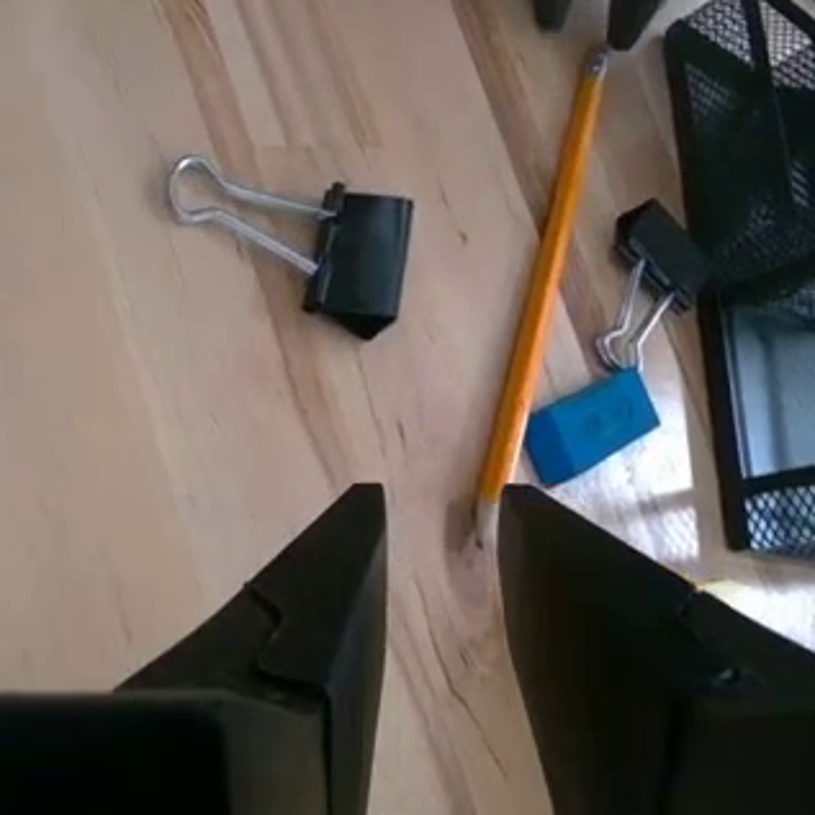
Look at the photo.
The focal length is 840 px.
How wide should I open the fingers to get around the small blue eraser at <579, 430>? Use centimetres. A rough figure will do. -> I'd estimate 2 cm.
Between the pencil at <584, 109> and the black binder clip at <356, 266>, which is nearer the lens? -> Pretty sure it's the black binder clip.
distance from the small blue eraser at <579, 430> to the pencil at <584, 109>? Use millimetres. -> About 115 mm.
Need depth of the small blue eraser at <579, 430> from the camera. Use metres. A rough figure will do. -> Somewhere near 0.22 m.
